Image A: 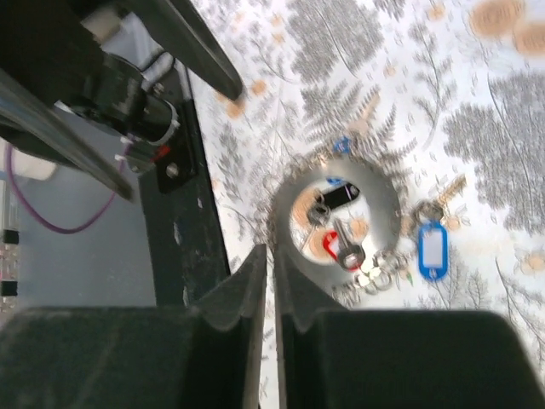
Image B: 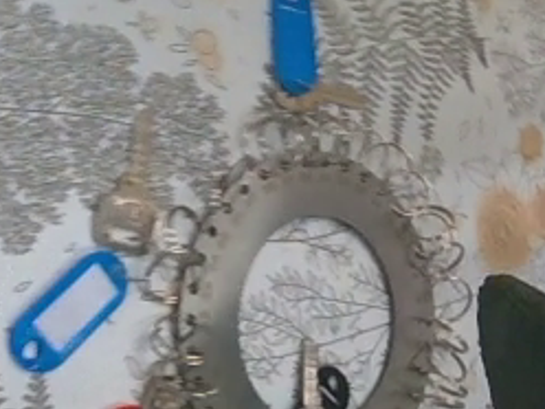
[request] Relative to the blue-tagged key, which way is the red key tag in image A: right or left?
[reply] left
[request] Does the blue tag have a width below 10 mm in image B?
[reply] Nope.
